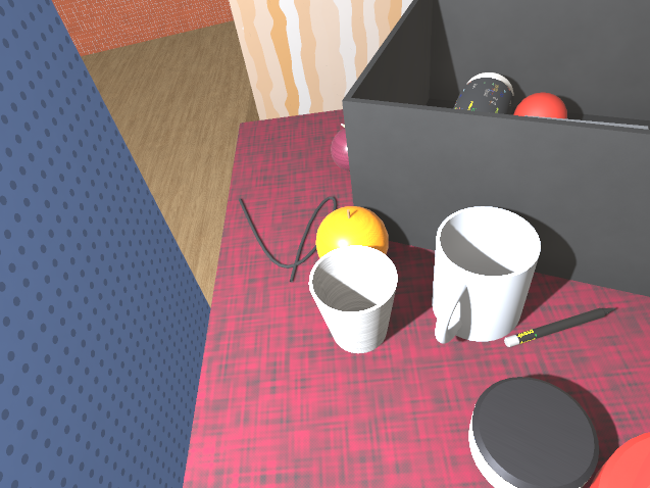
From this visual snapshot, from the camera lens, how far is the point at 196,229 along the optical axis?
196.1cm

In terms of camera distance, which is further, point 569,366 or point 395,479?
point 569,366

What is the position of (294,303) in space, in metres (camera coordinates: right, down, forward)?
(-0.032, 0.061, 0.485)

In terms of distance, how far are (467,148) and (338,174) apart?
0.242 metres

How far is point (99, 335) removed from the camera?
2.075 ft

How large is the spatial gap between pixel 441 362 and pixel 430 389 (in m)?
0.028

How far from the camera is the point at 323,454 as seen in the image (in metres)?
0.379

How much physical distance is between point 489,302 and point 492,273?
0.093m

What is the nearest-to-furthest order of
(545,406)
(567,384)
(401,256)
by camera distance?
(545,406), (567,384), (401,256)

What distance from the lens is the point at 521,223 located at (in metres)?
0.402

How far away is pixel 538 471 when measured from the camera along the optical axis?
0.320 m

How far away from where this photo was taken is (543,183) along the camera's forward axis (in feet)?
1.305

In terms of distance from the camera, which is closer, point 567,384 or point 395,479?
point 395,479

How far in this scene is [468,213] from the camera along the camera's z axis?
1.381 feet

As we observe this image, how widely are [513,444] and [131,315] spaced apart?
0.583 m

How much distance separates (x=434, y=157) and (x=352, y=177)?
3.57 inches

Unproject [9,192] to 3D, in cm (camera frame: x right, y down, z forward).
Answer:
(-33.2, -5.4, 49.6)

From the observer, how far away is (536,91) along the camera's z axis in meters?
0.641

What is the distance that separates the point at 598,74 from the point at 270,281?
483mm

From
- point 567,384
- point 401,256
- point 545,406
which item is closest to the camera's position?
point 545,406

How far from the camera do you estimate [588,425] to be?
0.336 meters

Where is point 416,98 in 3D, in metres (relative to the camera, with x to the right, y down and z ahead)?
(0.125, -0.198, 0.643)

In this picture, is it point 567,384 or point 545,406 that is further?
point 567,384
